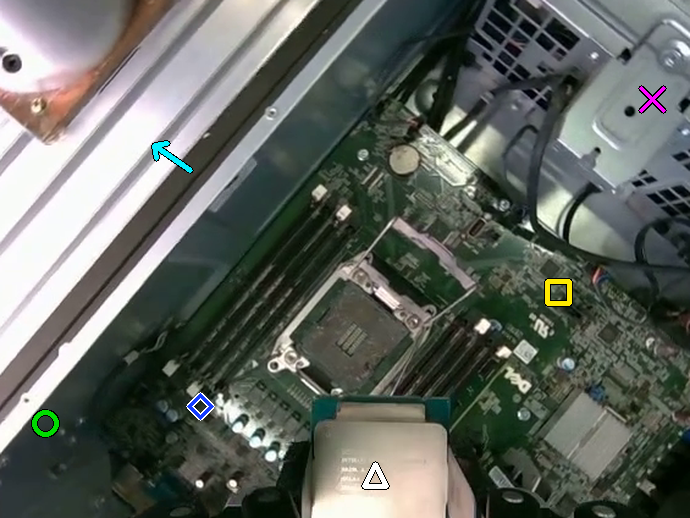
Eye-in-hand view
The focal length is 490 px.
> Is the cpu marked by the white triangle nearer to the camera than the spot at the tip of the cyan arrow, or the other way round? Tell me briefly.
Looks like the cpu marked by the white triangle.
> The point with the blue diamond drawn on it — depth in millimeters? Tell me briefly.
323 millimetres from the camera.
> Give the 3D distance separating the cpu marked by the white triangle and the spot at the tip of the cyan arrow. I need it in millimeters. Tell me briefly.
~293 millimetres
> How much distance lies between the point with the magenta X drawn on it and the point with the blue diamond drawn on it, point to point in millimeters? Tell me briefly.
Roughly 322 millimetres.
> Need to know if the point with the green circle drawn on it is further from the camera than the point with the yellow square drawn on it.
no
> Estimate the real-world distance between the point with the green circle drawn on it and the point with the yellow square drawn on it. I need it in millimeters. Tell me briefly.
Close to 311 millimetres.
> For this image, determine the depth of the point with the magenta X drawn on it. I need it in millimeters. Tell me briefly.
About 246 millimetres.
